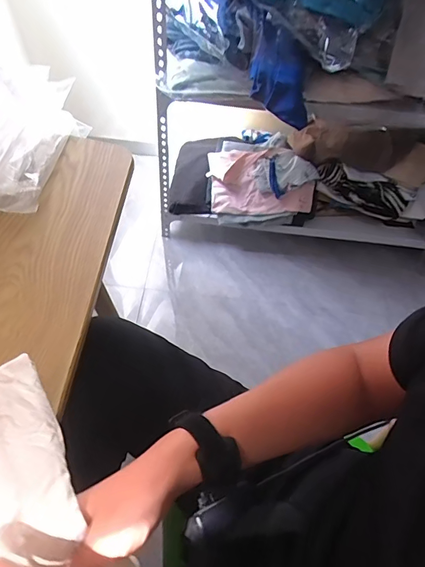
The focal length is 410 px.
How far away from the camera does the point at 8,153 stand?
536 millimetres

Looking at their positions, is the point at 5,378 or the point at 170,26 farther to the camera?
the point at 170,26

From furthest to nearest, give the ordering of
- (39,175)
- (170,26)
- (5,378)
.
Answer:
(170,26) → (39,175) → (5,378)

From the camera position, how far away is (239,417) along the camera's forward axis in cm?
37.2

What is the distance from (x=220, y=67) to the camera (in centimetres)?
92.5

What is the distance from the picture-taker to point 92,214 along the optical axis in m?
0.56

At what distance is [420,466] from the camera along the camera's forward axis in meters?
0.26

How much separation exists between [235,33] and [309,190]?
22.09 inches

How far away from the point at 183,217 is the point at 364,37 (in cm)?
72.3

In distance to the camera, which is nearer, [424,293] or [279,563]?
[279,563]

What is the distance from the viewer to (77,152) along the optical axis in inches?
24.64

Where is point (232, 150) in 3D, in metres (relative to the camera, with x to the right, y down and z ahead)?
(0.064, -0.422, 1.292)

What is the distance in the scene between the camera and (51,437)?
312mm

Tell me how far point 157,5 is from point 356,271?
40.51 inches

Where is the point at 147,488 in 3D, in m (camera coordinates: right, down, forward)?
(-0.048, 0.152, 0.303)

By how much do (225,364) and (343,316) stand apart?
0.44 m

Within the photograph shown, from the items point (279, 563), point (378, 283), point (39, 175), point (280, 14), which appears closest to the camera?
point (279, 563)

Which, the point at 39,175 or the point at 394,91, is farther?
the point at 394,91

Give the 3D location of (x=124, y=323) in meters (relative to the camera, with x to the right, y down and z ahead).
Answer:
(-0.128, 0.058, 0.590)

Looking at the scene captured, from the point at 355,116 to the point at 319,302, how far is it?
595mm

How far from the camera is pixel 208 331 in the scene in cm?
128.7

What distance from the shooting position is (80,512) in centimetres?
28.0

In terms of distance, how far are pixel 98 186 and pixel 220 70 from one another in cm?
51.8
